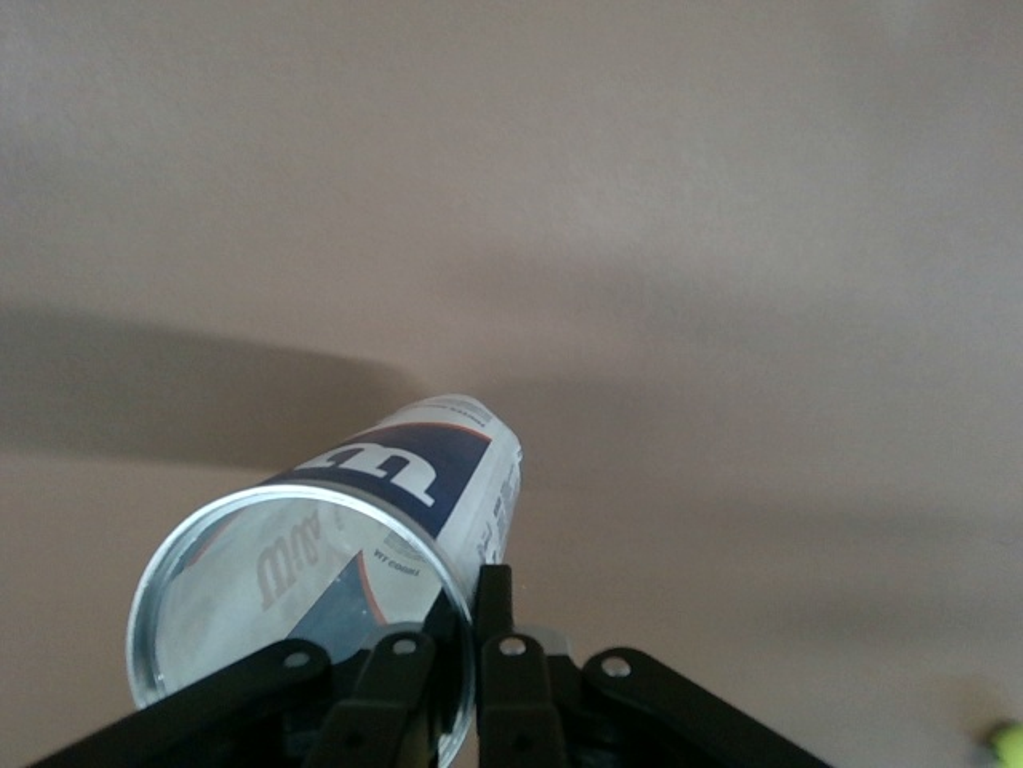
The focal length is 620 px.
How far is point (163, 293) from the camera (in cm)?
33.5
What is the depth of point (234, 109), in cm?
31.7
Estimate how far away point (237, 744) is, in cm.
9.6
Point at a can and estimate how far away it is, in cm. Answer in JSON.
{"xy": [339, 551], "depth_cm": 21.6}
